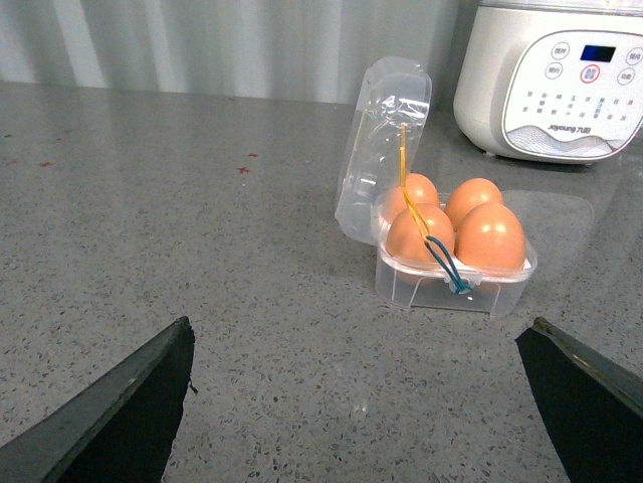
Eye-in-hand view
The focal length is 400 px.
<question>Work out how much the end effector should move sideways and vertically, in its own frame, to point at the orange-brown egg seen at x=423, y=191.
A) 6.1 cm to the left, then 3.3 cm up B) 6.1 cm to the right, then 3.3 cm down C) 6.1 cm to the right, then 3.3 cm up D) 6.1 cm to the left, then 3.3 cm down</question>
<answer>B)</answer>
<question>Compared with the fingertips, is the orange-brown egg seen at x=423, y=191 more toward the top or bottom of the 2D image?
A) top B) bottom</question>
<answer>A)</answer>
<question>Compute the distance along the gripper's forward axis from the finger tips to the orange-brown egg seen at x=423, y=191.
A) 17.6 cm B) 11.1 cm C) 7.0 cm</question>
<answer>A)</answer>
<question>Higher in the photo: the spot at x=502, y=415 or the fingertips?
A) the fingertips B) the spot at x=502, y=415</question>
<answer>A)</answer>
